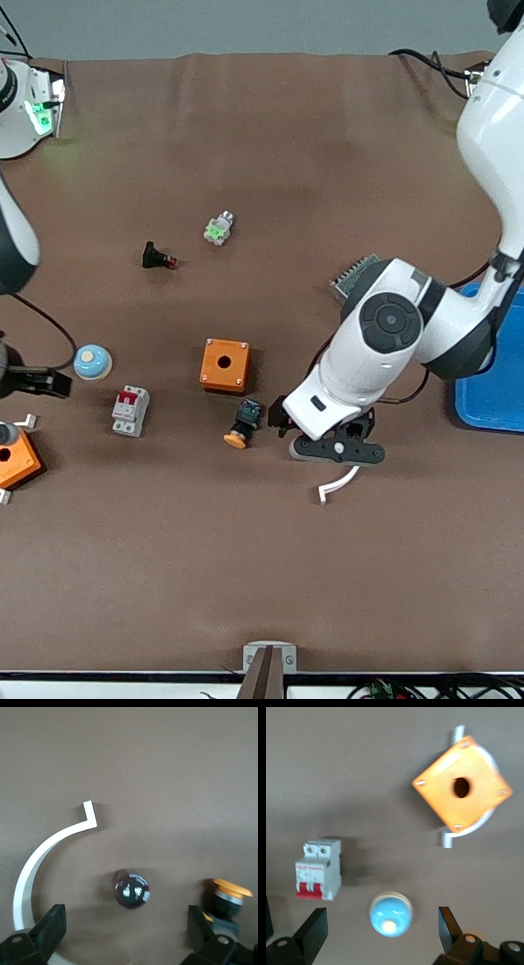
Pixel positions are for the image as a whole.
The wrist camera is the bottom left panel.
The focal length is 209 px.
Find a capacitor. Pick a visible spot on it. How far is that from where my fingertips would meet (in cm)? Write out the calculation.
Where the fingertips would meet: at (126, 917), depth ≈ 16.4 cm
Capacitor: at (131, 890), depth ≈ 17.1 cm
Forward = object depth − fingertip depth = 17.1 − 16.4 = 0.7 cm
Right of the fingertips ≈ 0.3 cm
Down from the fingertips ≈ -2.0 cm
Distance = √(forward² + right² + down²) = √(0.7² + 0.3² + (-2.0)²) = 2.1 cm
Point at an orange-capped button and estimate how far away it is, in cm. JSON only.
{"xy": [228, 901], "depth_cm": 21.5}
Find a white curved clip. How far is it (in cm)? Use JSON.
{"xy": [36, 863], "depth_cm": 18.4}
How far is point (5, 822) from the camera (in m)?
0.200
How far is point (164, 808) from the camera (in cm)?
22.9
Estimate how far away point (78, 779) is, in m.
0.213
